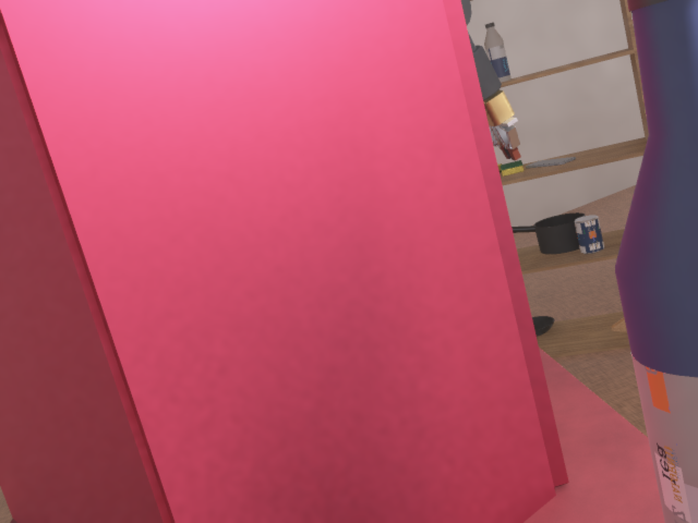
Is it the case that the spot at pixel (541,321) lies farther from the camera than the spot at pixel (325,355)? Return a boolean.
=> true
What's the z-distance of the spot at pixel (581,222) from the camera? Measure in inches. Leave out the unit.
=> 95.2
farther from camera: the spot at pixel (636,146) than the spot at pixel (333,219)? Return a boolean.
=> true
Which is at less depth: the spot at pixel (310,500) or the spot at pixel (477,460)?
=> spot at pixel (310,500)
